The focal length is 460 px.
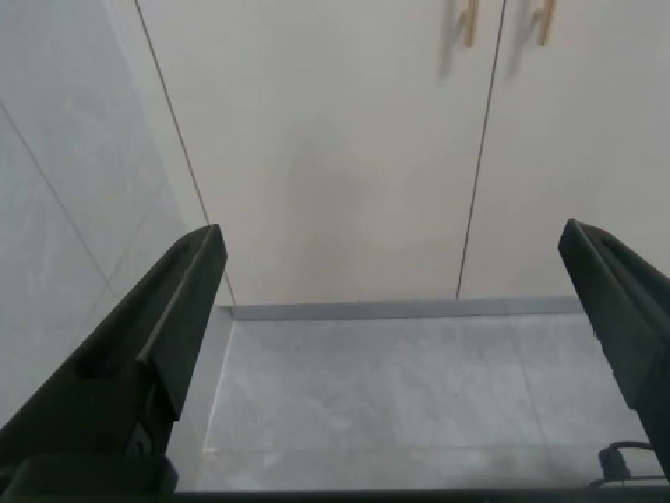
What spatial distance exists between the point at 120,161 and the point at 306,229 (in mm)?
282

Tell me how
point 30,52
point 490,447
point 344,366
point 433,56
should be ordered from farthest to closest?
point 344,366
point 490,447
point 433,56
point 30,52

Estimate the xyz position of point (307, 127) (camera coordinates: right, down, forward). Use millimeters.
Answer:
(-35, -166, 610)

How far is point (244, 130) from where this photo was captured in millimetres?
618

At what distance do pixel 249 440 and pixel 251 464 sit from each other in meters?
0.042

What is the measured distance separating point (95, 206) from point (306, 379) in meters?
0.510

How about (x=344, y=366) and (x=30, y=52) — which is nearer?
(x=30, y=52)

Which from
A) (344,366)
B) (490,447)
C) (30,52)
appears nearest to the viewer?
(30,52)

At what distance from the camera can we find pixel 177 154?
64.7cm

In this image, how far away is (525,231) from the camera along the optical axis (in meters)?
0.721

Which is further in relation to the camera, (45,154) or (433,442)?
(433,442)

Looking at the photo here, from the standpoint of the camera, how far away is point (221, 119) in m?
0.609

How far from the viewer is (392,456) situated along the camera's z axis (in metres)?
0.758

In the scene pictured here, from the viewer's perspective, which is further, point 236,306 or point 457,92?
point 236,306

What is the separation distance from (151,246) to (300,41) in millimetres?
336

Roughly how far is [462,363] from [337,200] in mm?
429

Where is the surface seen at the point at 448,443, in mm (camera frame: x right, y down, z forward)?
(198, 332, 764)

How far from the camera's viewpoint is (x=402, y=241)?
742mm

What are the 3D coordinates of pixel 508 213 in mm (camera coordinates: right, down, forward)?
(274, -61, 695)

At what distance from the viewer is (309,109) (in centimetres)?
59.4

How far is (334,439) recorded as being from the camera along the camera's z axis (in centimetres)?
79.0

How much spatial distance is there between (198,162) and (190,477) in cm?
50.4

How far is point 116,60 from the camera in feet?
1.820
